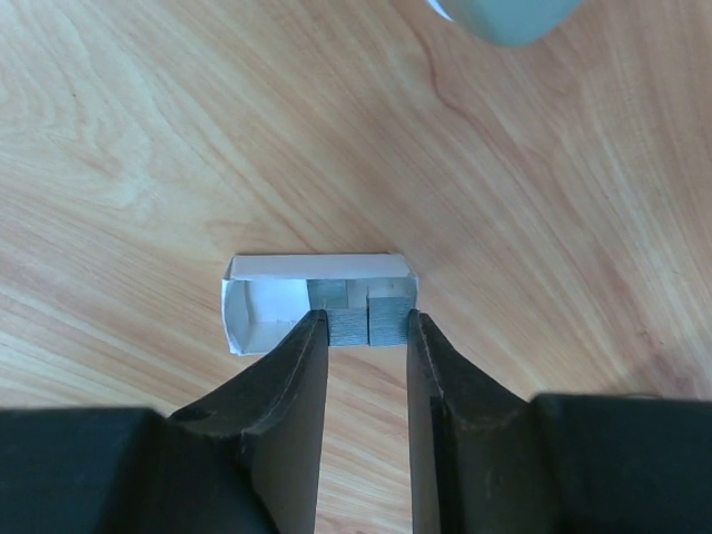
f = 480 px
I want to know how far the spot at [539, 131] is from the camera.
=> Roughly 14.0 centimeters
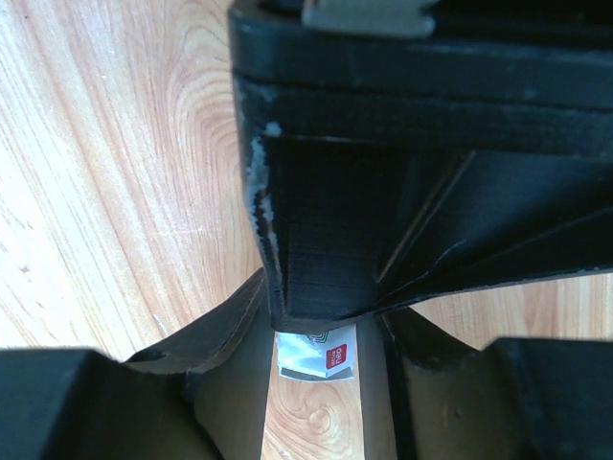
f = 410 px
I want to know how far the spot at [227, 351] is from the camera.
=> Roughly 7.6 centimeters
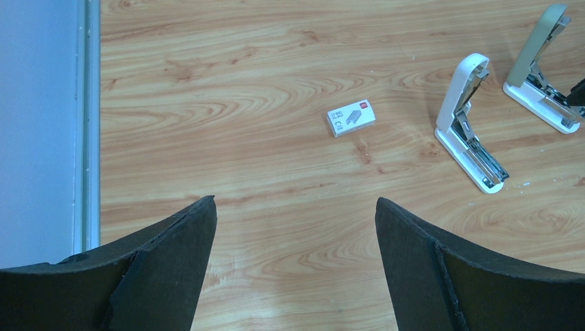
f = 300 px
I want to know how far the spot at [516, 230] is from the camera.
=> Roughly 35.7 centimeters
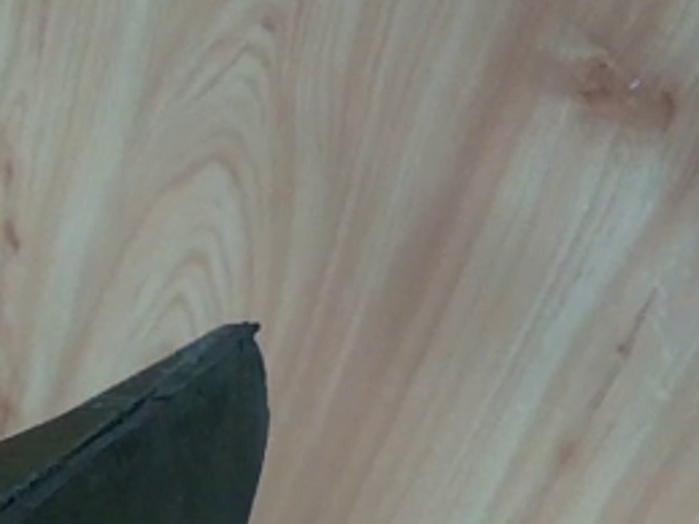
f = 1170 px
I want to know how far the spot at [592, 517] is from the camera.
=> Roughly 32.2 centimeters
